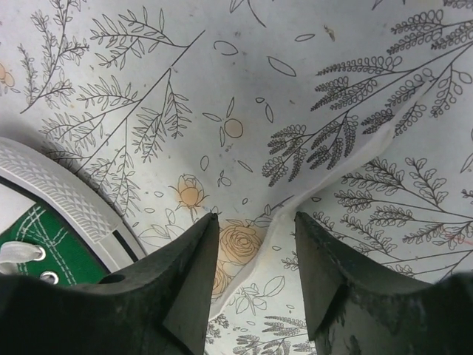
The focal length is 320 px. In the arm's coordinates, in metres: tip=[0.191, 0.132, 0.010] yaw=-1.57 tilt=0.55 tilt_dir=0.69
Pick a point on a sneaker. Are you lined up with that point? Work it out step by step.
Sneaker: at (47, 232)
Where the gripper would land: (264, 209)
Error right in the image ≈ -0.116 m
Error up in the image ≈ -0.020 m
Image right, in the arm's axes = (cos(yaw), sin(yaw)) = (cos(-1.57), sin(-1.57)) = (0.001, -1.000)
Image up, in the arm's axes = (-sin(yaw), cos(yaw)) = (1.000, 0.001)
Move = error right * image right + error up * image up = -0.116 * (0.001, -1.000) + (-0.020) * (1.000, 0.001) = (-0.020, 0.116) m
New position = tip + move = (0.191, 0.132) + (-0.020, 0.116) = (0.171, 0.248) m
Length of the move = sqrt((-0.020)^2 + 0.116^2) = 0.118 m
Lined up (within 0.02 m)? 0.118 >= 0.02, so no
